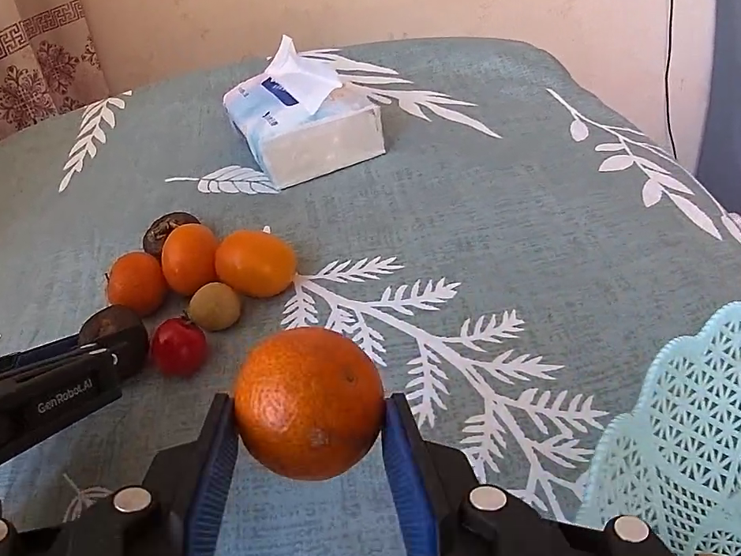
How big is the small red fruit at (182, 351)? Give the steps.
Physical size: about 2.9 cm
Edges: (157, 326), (199, 368)
Apparent size = sqrt((199 - 157)^2 + (368 - 326)^2) = 59 px
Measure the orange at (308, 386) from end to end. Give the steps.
Physical size: about 3.8 cm
Edges: (308, 327), (308, 479)
Apparent size = 479 - 327 = 152 px
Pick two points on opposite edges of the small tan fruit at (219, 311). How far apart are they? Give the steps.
Physical size: about 2.6 cm
Edges: (197, 290), (232, 324)
Apparent size = sqrt((232 - 197)^2 + (324 - 290)^2) = 49 px
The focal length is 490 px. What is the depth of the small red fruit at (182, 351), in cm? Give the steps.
Distance = focal length * physical size / apparent size = 490 * 2.9 / 59 = 24.1 cm
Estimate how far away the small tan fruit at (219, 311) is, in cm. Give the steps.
Distance = focal length * physical size / apparent size = 490 * 2.6 / 49 = 26.0 cm
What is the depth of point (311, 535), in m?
0.171
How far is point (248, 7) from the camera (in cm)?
98.0
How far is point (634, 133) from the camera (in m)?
0.330
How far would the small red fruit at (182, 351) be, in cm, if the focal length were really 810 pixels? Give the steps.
Distance = focal length * physical size / apparent size = 810 * 2.9 / 59 = 39.8 cm
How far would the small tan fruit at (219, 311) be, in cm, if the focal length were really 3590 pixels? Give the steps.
Distance = focal length * physical size / apparent size = 3590 * 2.6 / 49 = 190.5 cm
